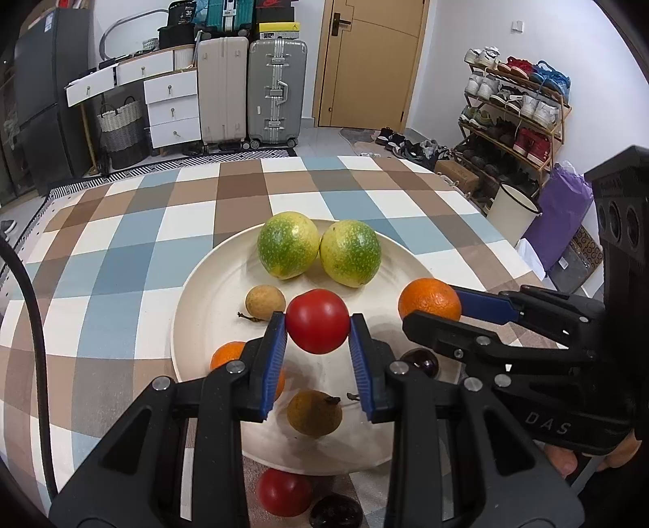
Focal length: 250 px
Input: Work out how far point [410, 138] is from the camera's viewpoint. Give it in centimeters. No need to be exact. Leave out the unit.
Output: 238
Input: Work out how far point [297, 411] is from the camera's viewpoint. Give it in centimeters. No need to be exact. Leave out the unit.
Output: 13
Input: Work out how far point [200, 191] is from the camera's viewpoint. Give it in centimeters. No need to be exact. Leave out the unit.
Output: 35
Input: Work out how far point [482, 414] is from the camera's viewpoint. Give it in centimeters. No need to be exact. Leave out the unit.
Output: 5
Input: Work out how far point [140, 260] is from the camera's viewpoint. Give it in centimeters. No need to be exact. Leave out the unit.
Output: 24
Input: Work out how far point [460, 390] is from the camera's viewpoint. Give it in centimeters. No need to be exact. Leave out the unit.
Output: 6
